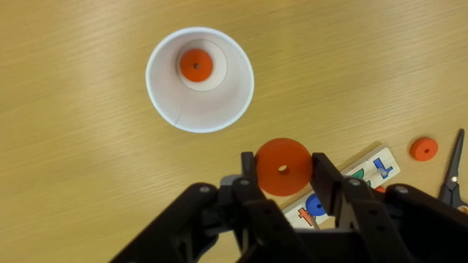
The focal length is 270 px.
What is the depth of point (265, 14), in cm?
30.8
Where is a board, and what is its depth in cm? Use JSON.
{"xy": [376, 167], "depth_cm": 39.4}
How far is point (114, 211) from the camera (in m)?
0.394
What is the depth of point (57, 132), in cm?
33.9
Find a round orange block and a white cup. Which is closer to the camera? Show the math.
Round orange block: pixel (283, 160), depth ~ 16.0 cm
White cup: pixel (202, 106), depth ~ 28.8 cm
Compare the depths: 16.0 < 28.8
Answer: round orange block
